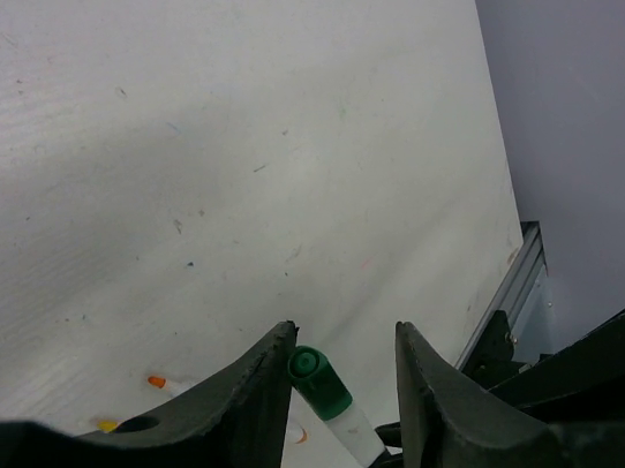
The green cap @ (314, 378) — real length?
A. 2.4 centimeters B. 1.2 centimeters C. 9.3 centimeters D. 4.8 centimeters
A
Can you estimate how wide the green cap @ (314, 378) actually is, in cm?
1.2 centimeters
